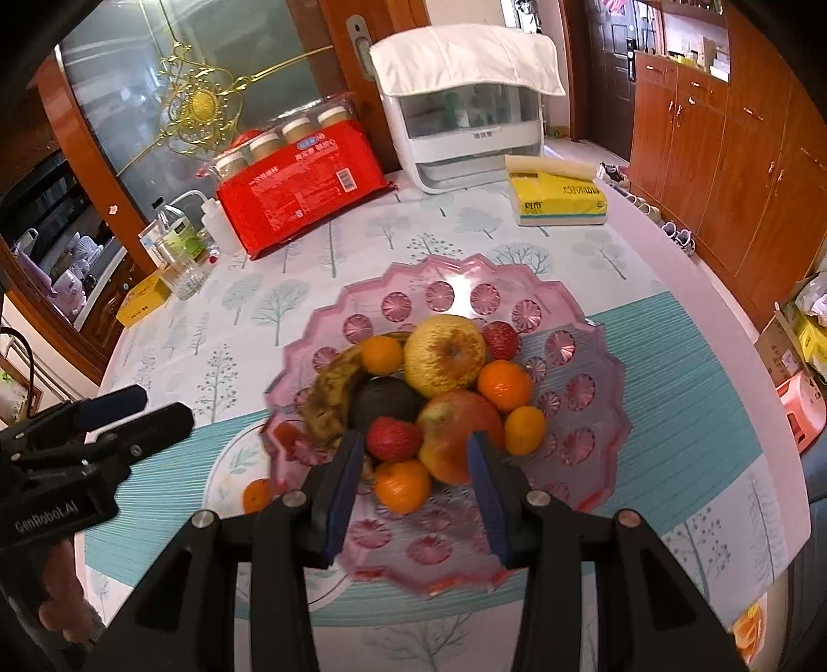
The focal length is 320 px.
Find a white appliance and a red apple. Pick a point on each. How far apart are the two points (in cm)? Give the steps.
White appliance: pixel (460, 92), depth ≈ 36.0 cm
Red apple: pixel (449, 418), depth ≈ 21.4 cm
Gap across the image ≈ 45.6 cm
Depth gap = 36.0 − 21.4 = 14.6 cm
Distance = √(gap across the image² + depth gap²) = √(45.6² + 14.6²) = 47.9 cm
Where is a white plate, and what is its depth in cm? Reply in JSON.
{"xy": [242, 463], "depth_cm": 29.2}
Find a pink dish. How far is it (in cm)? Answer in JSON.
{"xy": [434, 549], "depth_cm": 17.6}
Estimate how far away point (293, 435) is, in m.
0.24
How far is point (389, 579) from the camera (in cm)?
15.0
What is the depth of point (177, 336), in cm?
45.9
